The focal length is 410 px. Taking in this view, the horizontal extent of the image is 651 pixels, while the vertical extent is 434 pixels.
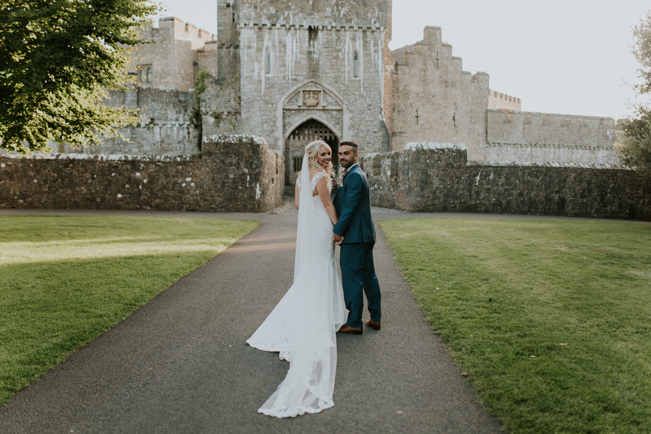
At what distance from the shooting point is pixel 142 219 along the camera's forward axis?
1173 centimetres

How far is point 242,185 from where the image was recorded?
14.9 m

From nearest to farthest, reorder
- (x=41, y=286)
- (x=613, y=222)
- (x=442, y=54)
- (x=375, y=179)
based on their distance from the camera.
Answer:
(x=41, y=286) < (x=613, y=222) < (x=375, y=179) < (x=442, y=54)

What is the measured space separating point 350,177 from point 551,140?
40.2 meters

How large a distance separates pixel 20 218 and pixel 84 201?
11.3 feet

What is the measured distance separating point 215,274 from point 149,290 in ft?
3.73

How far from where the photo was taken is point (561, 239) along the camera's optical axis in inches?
361

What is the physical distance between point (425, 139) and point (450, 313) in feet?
95.6

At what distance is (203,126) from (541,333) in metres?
23.8

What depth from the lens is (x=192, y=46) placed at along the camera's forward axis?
3988 centimetres

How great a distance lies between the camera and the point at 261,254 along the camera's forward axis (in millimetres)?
7719

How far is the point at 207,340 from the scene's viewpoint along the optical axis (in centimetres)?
384

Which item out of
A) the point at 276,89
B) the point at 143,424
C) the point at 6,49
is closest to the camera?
the point at 143,424

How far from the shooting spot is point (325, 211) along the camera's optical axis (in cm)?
410

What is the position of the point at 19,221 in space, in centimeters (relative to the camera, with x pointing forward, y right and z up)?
(1096, -809, -11)

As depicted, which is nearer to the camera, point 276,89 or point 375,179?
point 375,179

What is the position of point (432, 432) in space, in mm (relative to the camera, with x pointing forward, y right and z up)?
(2459, 635, -1280)

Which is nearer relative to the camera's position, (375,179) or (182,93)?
(375,179)

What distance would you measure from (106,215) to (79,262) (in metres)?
6.81

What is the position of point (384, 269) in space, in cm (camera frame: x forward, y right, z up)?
(668, 96, -84)

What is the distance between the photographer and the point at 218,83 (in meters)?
24.6

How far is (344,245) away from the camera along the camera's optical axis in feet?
13.5

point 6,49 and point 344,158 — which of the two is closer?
point 344,158
